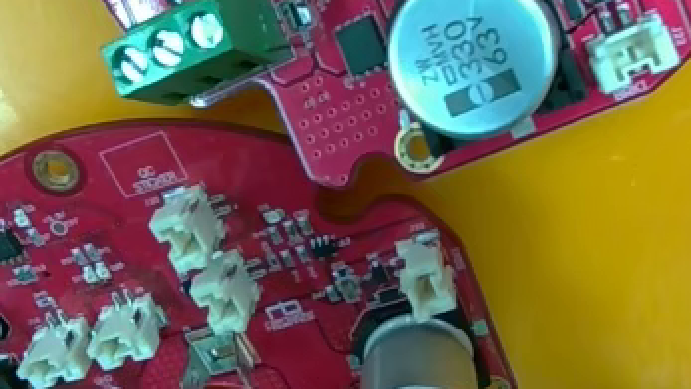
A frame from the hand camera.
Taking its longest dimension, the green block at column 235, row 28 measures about 20 mm.
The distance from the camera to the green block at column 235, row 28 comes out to 83 mm.
